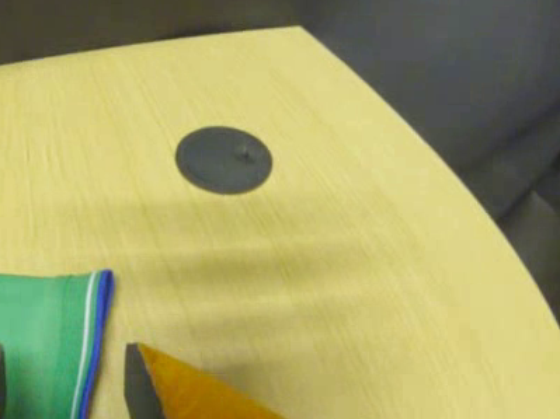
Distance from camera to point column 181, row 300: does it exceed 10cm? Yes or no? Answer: yes
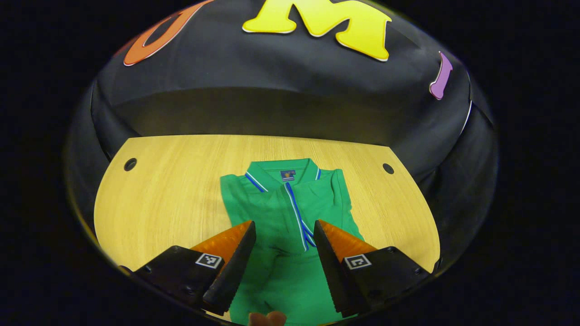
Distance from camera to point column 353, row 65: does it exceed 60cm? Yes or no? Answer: no
